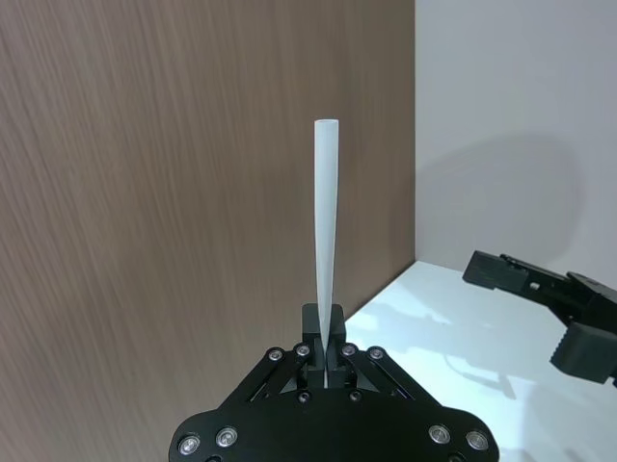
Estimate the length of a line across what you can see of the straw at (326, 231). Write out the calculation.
Actual span ≈ 8.8 cm
Opposite edges: (326, 119), (326, 350)
Apparent span = 350 - 119 = 231 px
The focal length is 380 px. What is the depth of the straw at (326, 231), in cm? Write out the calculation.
Distance from the camera = focal length * actual span / apparent span = 380 * 8.8 / 231 = 14.5 cm
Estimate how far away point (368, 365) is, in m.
0.139
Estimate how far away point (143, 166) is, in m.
0.331
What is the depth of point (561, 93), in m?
0.518
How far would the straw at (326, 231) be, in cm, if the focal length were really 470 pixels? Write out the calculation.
Distance from the camera = focal length * actual span / apparent span = 470 * 8.8 / 231 = 17.9 cm
